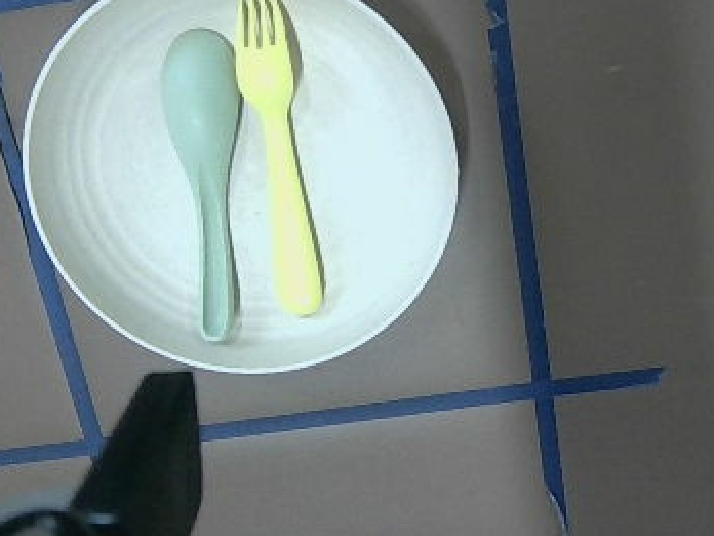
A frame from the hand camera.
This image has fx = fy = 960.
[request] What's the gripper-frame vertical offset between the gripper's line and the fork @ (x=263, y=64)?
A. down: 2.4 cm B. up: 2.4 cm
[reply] B. up: 2.4 cm
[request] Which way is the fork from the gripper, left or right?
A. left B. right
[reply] A. left
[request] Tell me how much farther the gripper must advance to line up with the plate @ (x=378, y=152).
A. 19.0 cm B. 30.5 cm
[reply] B. 30.5 cm
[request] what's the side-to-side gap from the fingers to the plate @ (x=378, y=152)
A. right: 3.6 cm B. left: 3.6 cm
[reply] B. left: 3.6 cm
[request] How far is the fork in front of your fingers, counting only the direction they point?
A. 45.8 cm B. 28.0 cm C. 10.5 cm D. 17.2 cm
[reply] B. 28.0 cm
